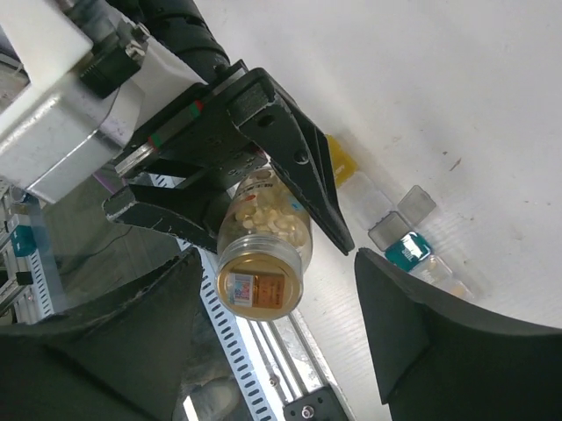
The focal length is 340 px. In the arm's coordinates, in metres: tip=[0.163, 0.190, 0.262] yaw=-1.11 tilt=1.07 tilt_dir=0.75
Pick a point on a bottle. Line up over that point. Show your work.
Bottle: pixel (264, 247)
Going straight down, the gripper lands at: (288, 253)
Error right in the picture ≈ -0.004 m
Error up in the picture ≈ 0.002 m
Picture right, in the arm's axes = (cos(yaw), sin(yaw)) = (cos(-1.11), sin(-1.11)) = (0.445, -0.896)
Picture up, in the arm's axes = (-sin(yaw), cos(yaw)) = (0.896, 0.445)
Move = error right * picture right + error up * picture up = -0.004 * (0.445, -0.896) + 0.002 * (0.896, 0.445) = (0.000, 0.004) m
Goal = tip + move = (0.163, 0.190) + (0.000, 0.004) = (0.163, 0.194) m
Length of the move = sqrt(0.000^2 + 0.004^2) = 0.004 m
Already lined up (within 0.02 m)? 0.004 < 0.02, so yes
